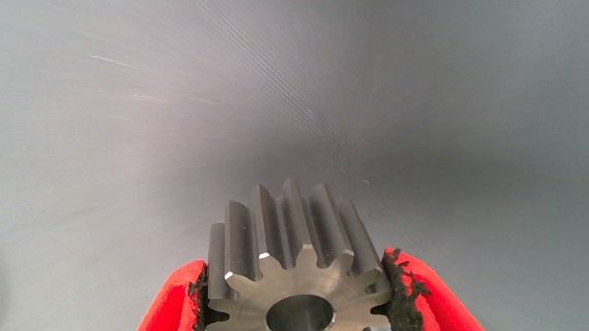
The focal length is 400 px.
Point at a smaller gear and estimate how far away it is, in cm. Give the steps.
Location: (296, 304)
Opposite edges: (209, 275), (385, 277)
Span in pixels = sqrt((385 - 209)**2 + (277 - 275)**2) = 176 px
Actual span ~ 3.7 cm
Distance from the camera = focal length * actual span / span in pixels = 400 * 3.7 / 176 = 8.4 cm
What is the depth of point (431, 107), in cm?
14.9
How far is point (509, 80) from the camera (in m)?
0.151
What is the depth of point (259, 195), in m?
0.094
